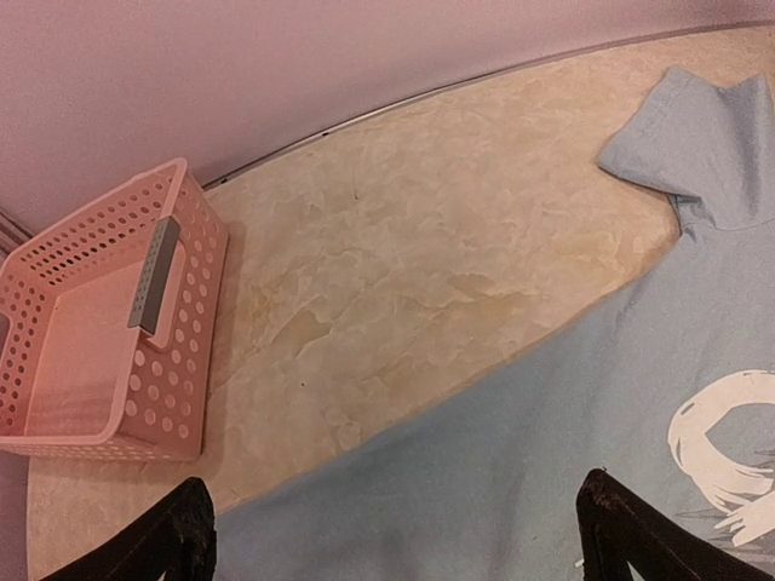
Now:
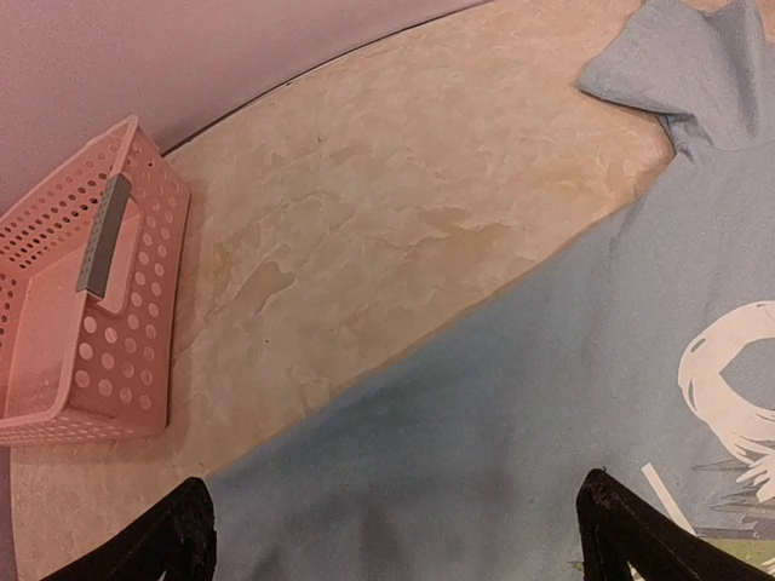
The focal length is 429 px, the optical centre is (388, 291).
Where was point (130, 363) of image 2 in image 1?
[172, 395]
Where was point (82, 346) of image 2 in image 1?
[132, 378]
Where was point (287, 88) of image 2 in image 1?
[325, 141]
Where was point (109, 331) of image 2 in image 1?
[155, 364]
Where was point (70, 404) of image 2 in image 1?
[119, 431]
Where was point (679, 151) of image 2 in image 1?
[685, 232]
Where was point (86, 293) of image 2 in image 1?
[139, 329]
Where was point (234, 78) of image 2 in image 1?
[273, 124]
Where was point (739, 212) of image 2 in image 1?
[734, 288]
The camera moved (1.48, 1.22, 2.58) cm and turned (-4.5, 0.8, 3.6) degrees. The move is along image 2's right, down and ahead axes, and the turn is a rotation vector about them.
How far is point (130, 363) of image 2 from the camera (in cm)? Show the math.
Same point in image 1: (172, 395)
Lens distortion: too large to triangulate
Estimated depth ≈ 20.8 cm
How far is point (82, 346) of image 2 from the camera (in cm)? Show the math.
Same point in image 1: (132, 378)
Lens distortion: too large to triangulate
Estimated depth ≈ 17.3 cm
